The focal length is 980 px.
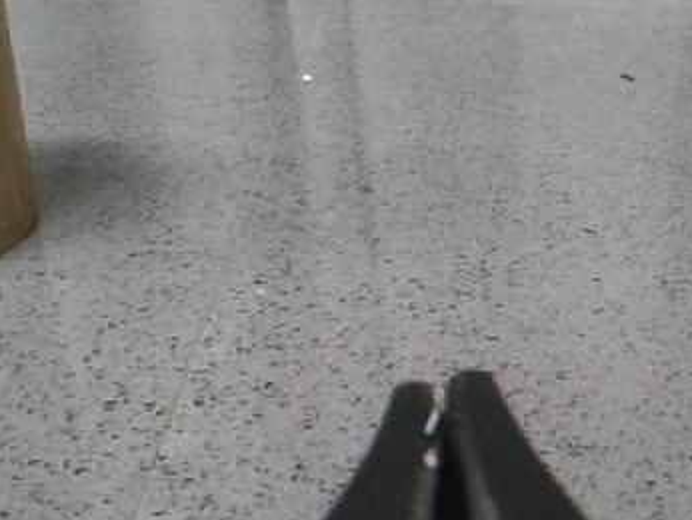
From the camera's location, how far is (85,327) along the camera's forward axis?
11.58 inches

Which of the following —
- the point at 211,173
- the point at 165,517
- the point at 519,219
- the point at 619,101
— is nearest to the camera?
the point at 165,517

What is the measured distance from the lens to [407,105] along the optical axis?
454 millimetres

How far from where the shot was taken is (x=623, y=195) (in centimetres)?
36.7

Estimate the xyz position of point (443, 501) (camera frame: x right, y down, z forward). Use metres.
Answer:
(0.009, 0.022, 0.090)

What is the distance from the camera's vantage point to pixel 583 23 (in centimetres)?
57.3

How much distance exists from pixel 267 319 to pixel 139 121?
17.3cm

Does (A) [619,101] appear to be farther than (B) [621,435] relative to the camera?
Yes

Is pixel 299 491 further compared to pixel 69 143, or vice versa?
pixel 69 143

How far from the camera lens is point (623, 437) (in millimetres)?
247

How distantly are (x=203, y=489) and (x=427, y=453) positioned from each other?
0.15 metres

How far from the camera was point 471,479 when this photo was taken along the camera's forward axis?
0.09 meters

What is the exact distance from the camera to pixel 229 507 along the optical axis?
0.756 ft

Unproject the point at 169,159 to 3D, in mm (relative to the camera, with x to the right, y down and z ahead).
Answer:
(-70, -40, 399)

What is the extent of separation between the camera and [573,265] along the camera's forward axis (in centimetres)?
32.2

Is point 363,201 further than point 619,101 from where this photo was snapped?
No

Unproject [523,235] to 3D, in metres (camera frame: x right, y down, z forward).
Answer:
(0.062, -0.009, 0.341)

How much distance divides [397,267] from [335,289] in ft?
0.08

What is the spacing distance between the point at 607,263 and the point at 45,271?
180 mm

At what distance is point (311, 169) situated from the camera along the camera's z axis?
391mm

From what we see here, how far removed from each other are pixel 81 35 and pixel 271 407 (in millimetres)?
347

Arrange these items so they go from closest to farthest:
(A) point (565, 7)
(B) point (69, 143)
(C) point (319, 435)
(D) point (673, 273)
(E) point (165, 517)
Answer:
(E) point (165, 517), (C) point (319, 435), (D) point (673, 273), (B) point (69, 143), (A) point (565, 7)

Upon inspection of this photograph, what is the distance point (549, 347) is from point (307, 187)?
0.13 m
